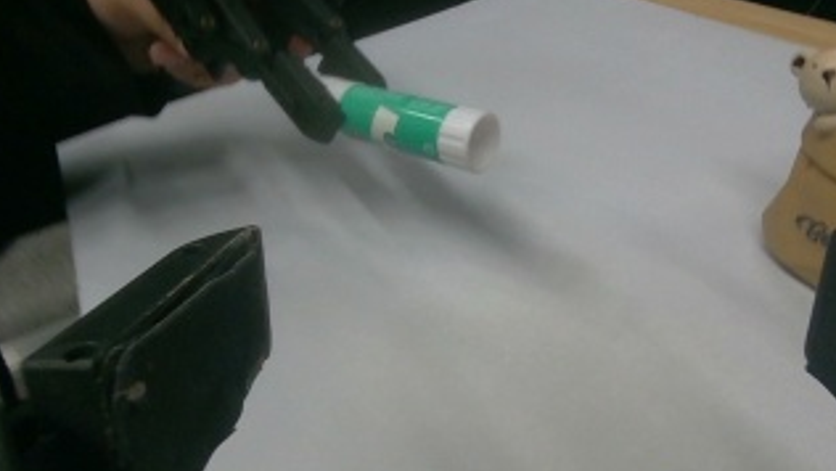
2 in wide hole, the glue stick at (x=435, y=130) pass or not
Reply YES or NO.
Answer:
YES
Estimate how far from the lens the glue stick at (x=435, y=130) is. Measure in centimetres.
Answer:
22.7 cm
